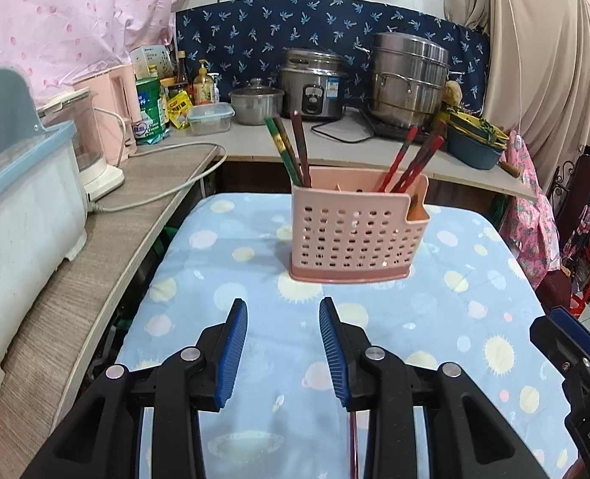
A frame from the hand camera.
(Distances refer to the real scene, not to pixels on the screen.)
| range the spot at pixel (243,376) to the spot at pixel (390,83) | 84 cm |
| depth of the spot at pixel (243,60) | 94 cm |
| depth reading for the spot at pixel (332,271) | 35 cm |
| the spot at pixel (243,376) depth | 25 cm |
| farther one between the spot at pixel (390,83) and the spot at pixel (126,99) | the spot at pixel (390,83) |
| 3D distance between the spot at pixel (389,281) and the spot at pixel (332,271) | 9 cm |
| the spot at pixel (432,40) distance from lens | 78 cm |
